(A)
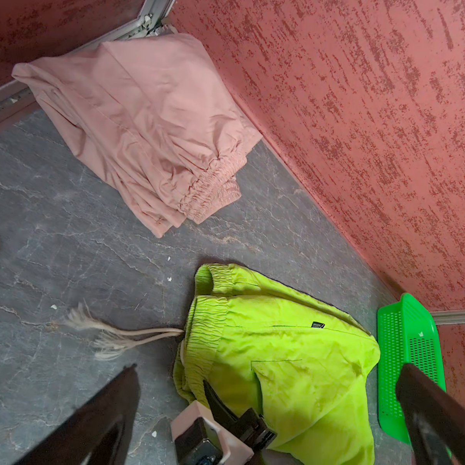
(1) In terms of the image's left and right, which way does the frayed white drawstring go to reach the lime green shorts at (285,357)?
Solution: Right.
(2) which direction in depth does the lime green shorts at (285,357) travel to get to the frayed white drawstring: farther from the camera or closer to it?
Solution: Closer.
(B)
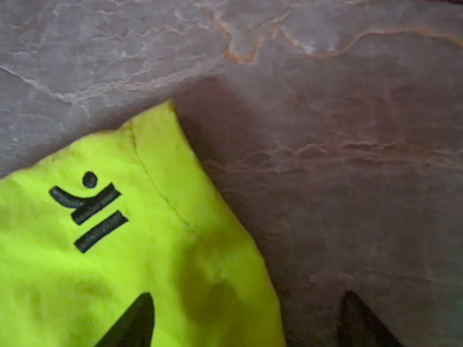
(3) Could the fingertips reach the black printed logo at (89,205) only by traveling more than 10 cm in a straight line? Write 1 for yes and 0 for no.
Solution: 0
